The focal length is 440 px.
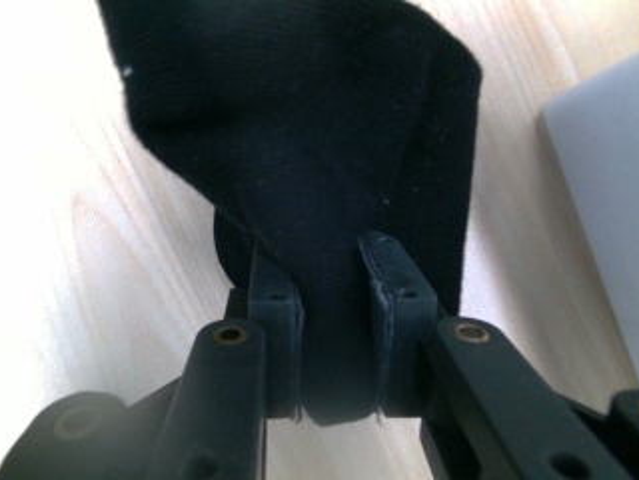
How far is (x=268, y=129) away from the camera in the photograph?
9.0 centimetres

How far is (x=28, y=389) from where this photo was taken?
0.400 ft

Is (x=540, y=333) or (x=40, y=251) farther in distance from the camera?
(x=540, y=333)

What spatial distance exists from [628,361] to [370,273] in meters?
0.116

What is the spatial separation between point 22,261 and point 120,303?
31 mm

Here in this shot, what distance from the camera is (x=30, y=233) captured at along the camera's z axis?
121mm

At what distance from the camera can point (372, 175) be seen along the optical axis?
0.341ft

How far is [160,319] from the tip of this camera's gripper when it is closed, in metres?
0.053

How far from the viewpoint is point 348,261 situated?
3.69 inches

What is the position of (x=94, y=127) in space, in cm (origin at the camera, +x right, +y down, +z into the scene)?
(-6.7, -3.4, 12.4)

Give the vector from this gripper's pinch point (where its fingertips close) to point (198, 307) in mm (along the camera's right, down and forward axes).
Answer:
(-36, 14, 16)

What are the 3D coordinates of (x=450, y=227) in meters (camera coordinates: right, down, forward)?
(0.033, -0.003, 0.113)

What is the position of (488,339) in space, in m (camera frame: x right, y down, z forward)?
(0.027, 0.016, 0.071)

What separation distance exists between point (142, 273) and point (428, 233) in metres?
0.083

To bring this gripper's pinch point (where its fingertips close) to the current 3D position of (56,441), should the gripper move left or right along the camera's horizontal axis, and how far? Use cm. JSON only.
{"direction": "left", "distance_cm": 3.2}

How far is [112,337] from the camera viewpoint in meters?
0.125

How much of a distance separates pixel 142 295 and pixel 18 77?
2.91 inches

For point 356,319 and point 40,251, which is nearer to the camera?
point 356,319

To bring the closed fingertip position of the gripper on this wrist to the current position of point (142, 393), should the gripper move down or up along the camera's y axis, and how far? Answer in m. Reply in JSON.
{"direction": "down", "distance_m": 0.040}

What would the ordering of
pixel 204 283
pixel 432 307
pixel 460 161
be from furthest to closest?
1. pixel 204 283
2. pixel 460 161
3. pixel 432 307

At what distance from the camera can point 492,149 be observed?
14.3cm

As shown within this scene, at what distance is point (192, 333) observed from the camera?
129 millimetres

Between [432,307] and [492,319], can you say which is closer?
[432,307]

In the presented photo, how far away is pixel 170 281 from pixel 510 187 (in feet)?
0.363

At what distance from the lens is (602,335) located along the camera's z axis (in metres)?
0.149

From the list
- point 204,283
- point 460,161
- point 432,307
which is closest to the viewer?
point 432,307

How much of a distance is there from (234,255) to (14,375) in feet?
0.244
